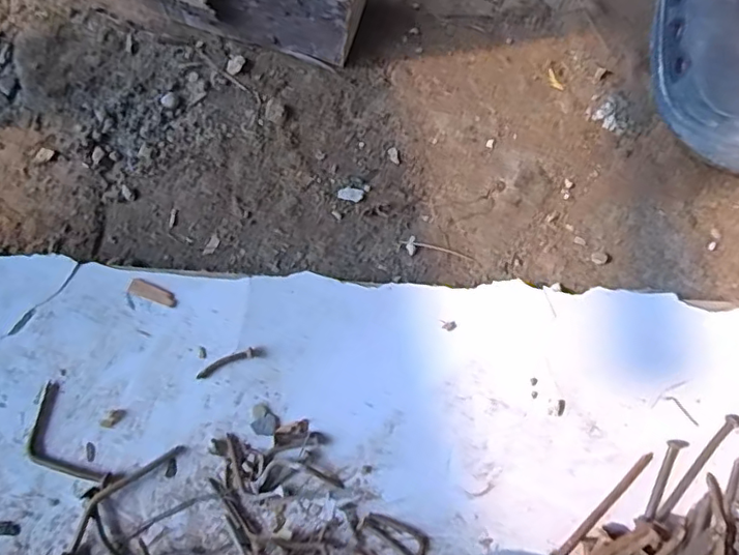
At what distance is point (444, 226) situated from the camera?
350 mm

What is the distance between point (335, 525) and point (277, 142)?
0.732ft

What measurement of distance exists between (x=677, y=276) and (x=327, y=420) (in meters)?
0.222

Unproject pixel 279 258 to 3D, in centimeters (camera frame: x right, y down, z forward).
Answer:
(-5.2, -1.1, 34.2)

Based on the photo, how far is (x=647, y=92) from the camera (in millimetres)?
383

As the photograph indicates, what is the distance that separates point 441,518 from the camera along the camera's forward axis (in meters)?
0.293

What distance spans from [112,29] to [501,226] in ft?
0.910

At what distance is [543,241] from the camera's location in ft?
1.148

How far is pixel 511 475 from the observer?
0.980 ft

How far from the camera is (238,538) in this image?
0.933 ft

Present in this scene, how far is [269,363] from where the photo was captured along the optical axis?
0.306 metres

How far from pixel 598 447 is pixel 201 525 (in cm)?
20.5

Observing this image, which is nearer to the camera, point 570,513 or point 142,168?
point 570,513

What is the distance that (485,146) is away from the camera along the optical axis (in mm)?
364

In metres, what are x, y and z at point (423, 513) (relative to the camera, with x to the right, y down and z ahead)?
(0.027, 0.118, 0.293)

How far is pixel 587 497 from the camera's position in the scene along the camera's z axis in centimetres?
29.7

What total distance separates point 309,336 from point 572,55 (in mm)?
257

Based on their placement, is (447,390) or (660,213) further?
(660,213)

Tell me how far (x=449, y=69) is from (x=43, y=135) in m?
0.257

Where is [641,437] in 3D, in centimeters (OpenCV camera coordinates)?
(14.2, 8.4, 30.7)

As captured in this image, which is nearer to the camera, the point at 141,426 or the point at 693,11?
the point at 141,426
